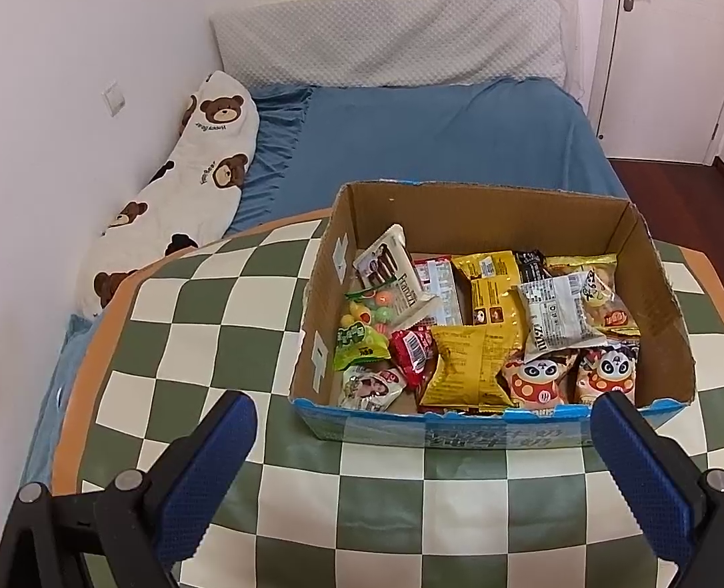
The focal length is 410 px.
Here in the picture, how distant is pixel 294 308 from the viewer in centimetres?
45.9

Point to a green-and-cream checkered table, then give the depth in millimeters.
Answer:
(419, 521), 331 millimeters

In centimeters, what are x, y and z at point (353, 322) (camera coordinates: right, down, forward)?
(-0.9, 2.9, 41.3)

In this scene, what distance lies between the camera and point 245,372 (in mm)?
422

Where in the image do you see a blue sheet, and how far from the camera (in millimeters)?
(452, 134), 1243 millimeters

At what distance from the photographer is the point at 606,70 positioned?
1.390 meters

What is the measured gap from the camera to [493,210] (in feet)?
1.400

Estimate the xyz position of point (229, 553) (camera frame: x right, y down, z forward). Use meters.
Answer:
(-0.138, 0.251, 0.327)

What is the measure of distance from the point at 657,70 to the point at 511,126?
97.0 centimetres

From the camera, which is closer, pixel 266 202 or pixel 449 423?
pixel 449 423

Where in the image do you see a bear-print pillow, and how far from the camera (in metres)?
[185, 194], 1.156 metres

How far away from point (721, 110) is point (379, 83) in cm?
178.4

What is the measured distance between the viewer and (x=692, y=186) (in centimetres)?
153.3

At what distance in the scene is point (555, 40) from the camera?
4.218ft

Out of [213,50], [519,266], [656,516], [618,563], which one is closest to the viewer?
[656,516]

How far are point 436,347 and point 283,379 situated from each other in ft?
0.522

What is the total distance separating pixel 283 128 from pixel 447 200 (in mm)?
1188

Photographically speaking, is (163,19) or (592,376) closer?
(592,376)

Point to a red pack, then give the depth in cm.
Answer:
(412, 354), 37.2 cm

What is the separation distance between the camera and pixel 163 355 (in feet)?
1.474

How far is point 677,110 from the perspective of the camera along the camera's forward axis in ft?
4.699

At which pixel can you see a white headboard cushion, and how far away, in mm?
(392, 34), 1389 mm

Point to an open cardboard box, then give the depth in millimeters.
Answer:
[659,301], 327 millimeters
